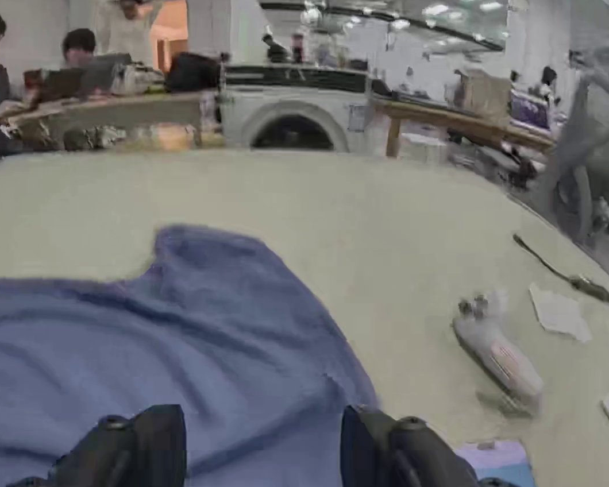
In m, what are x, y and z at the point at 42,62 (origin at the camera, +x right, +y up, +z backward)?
(-4.201, 3.160, -3.697)

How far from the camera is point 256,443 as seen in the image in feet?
0.63

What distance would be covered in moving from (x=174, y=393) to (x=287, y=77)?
1233 millimetres

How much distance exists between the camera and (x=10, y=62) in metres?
3.04

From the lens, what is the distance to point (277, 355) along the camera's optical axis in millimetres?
261

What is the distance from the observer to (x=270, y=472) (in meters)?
0.17

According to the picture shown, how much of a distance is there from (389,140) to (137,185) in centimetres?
107.5

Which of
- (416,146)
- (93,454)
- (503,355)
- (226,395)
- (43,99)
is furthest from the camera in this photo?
(416,146)

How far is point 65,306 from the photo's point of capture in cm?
27.2

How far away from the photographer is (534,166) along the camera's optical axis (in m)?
3.25

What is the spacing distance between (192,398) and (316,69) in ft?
4.14

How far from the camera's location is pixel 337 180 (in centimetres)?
74.4

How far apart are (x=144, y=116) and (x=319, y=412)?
1270 mm

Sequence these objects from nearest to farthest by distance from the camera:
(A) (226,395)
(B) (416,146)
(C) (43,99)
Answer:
(A) (226,395) < (C) (43,99) < (B) (416,146)

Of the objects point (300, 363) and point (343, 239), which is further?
point (343, 239)

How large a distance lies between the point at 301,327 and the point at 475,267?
11.80 inches

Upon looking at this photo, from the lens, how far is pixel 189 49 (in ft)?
16.59

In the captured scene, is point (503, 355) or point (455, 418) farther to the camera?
point (503, 355)

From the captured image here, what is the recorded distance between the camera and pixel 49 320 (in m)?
0.25

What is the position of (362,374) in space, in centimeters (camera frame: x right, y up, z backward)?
(4.9, -10.6, -25.2)

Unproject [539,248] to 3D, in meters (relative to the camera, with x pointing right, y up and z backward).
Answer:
(0.457, -0.002, -0.534)

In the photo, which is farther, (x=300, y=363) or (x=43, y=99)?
(x=43, y=99)

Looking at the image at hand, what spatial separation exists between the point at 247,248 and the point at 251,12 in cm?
761.8
